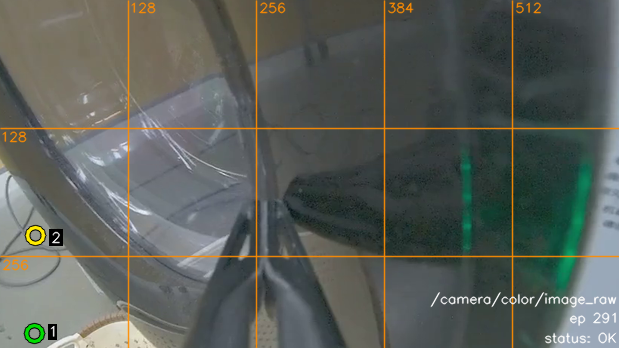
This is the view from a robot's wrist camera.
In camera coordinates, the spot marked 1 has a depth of 59.6 cm.
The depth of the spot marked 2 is 80.1 cm.
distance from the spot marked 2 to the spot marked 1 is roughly 29.8 cm
